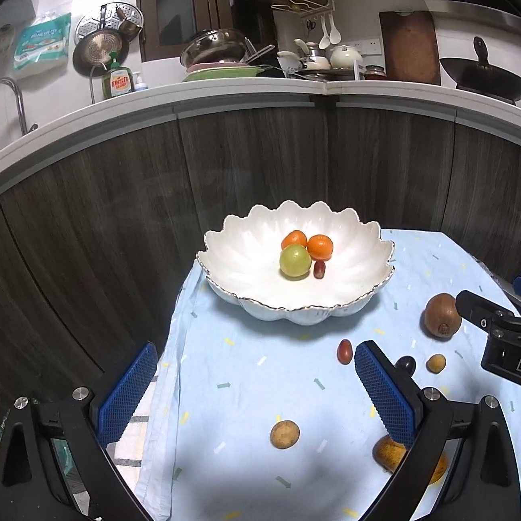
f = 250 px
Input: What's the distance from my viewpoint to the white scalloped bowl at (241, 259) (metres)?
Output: Somewhere near 0.411 m.
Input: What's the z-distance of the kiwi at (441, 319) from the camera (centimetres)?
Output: Somewhere near 23.3 cm.
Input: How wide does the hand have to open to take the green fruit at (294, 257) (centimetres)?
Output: Somewhere near 4.6 cm.
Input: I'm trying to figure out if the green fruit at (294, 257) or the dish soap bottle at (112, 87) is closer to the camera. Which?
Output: The green fruit is nearer the lens.
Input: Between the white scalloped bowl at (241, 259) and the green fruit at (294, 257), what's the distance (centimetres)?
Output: Somewhere around 10.1 cm.
